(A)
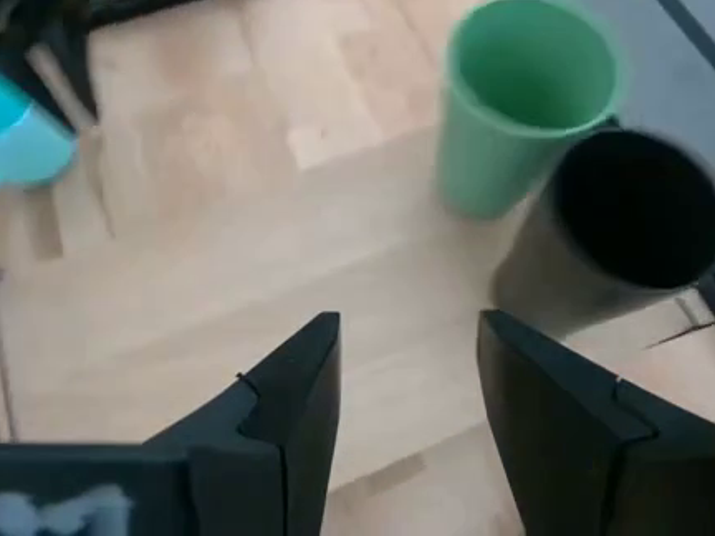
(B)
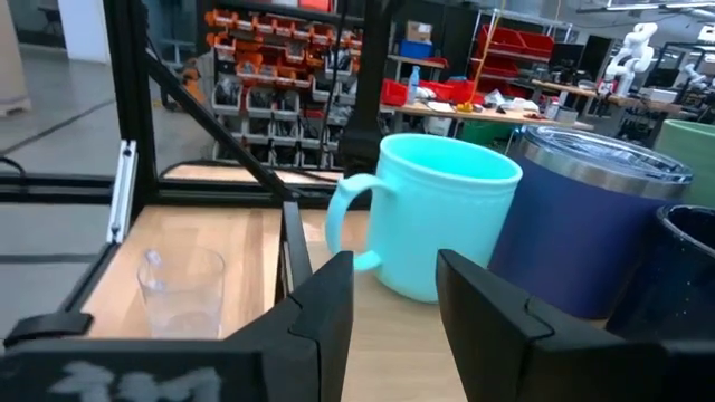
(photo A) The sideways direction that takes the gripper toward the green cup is right.
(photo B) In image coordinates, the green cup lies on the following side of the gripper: right.
